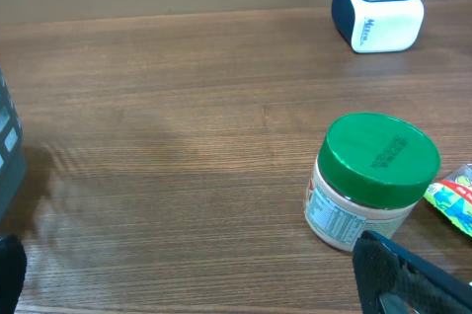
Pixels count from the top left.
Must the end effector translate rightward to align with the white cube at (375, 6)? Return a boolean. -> true
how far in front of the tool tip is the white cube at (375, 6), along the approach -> 38cm
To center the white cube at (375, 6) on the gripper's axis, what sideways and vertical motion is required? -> right 24cm and up 4cm
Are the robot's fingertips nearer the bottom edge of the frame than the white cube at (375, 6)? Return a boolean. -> true
